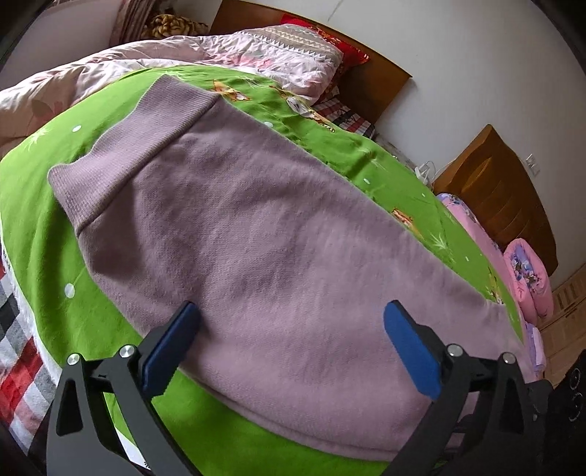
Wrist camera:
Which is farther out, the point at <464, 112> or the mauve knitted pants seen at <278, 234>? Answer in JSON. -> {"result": "point at <464, 112>"}
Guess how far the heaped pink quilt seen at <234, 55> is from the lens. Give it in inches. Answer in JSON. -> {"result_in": 31.7}
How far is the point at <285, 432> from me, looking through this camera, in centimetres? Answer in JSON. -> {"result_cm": 9.1}
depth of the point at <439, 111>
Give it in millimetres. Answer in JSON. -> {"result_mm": 1072}
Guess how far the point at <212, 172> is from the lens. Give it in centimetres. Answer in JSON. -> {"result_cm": 13.2}
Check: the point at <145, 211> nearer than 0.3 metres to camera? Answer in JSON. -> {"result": true}
